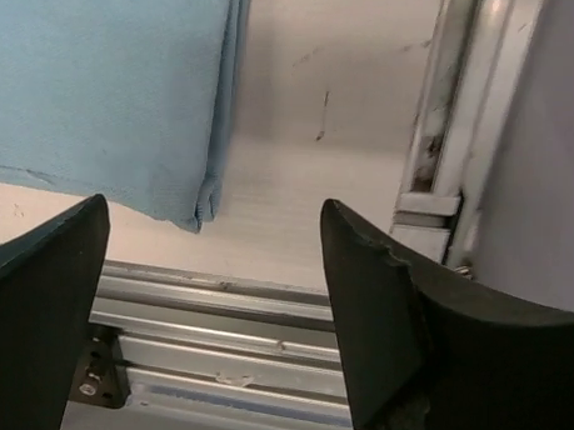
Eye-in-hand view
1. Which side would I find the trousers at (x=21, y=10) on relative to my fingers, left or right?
left
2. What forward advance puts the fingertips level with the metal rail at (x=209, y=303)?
1.5 cm
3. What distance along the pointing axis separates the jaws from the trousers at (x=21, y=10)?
6.1 cm
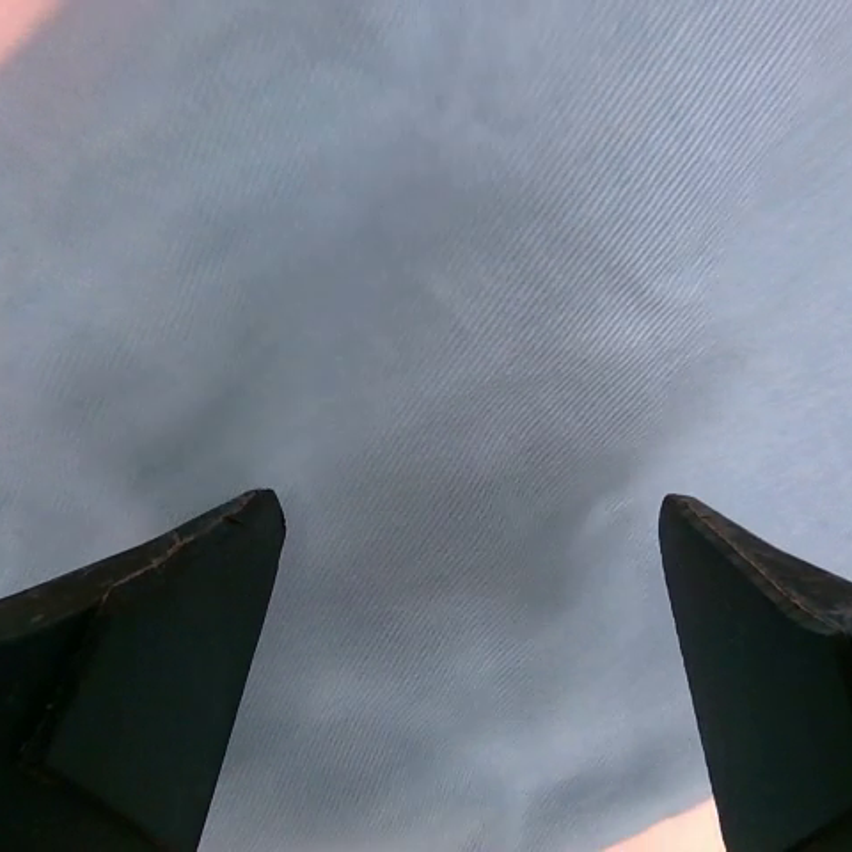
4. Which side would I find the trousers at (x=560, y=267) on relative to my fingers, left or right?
right
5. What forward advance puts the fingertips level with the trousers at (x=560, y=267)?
4.6 cm
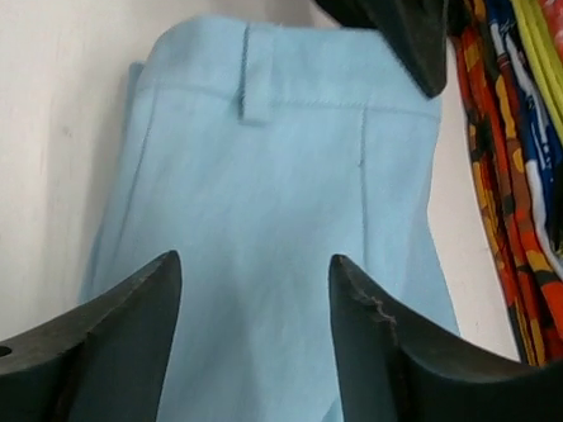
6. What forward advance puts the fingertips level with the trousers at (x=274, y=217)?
5.8 cm
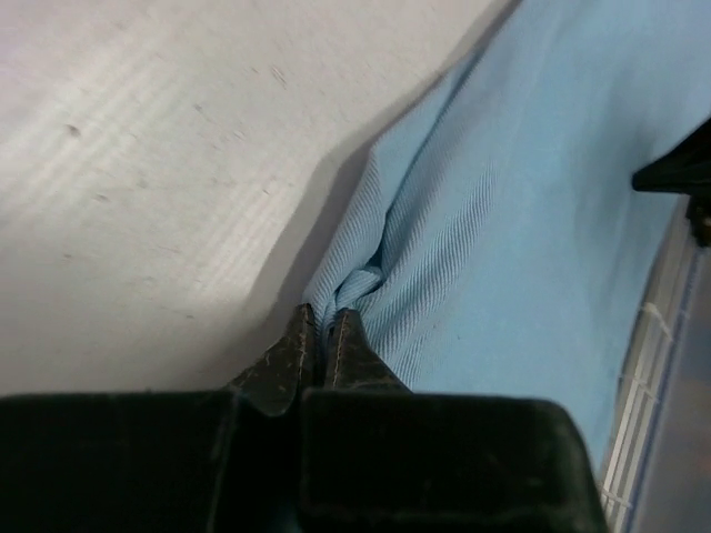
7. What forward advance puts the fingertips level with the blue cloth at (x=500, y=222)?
8.5 cm
